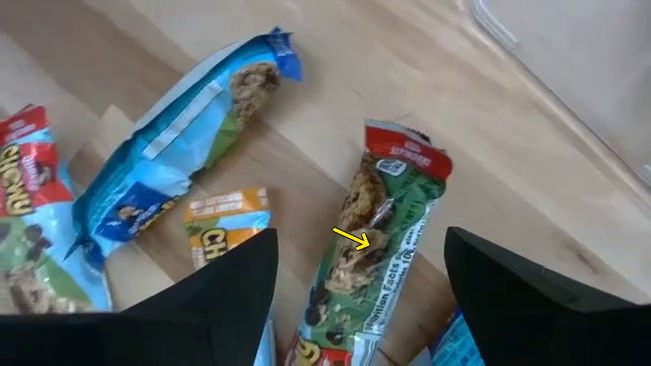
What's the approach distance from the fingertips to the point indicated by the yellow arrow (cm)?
About 0.9 centimeters.

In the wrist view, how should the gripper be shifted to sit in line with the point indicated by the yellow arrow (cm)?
0.3 centimeters to the right, 0.7 centimeters down.

